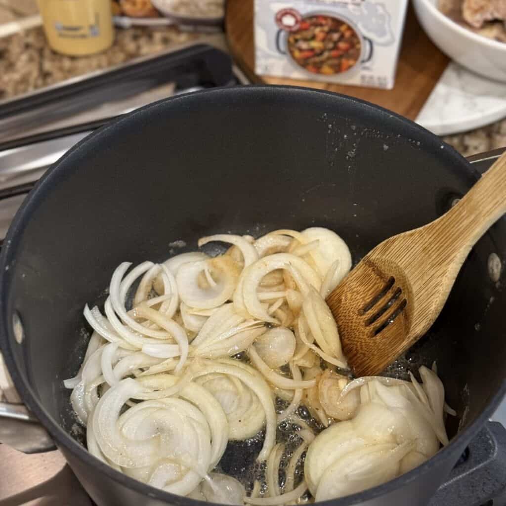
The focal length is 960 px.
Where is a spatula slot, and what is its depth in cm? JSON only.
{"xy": [392, 316], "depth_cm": 61.3}
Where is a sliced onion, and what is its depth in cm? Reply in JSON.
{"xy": [254, 386], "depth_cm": 62.4}
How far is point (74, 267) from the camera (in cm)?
62.6
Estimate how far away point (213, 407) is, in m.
0.612
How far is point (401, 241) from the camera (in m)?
0.595
